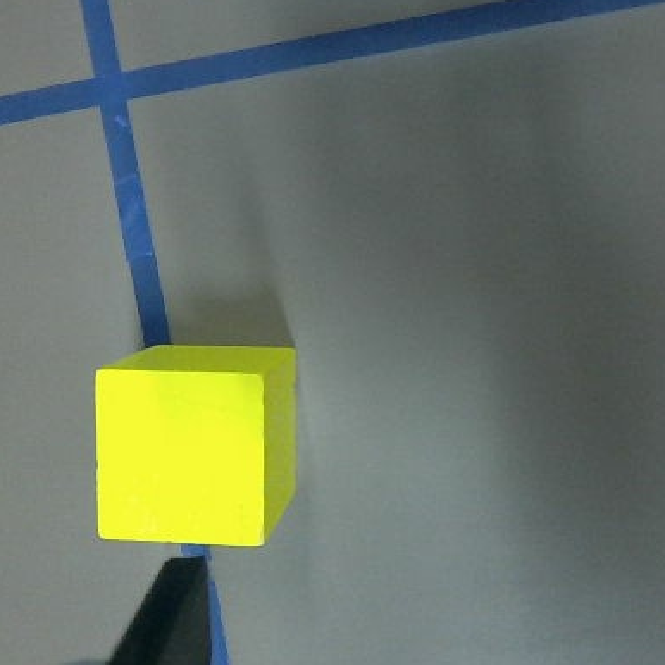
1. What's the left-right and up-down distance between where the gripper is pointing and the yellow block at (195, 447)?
Pointing the fingers straight at the yellow block at (195, 447) calls for a shift of 67 millimetres left and 3 millimetres up.
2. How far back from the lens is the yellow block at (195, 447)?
From where the picture was taken, the yellow block at (195, 447) is about 228 millimetres away.
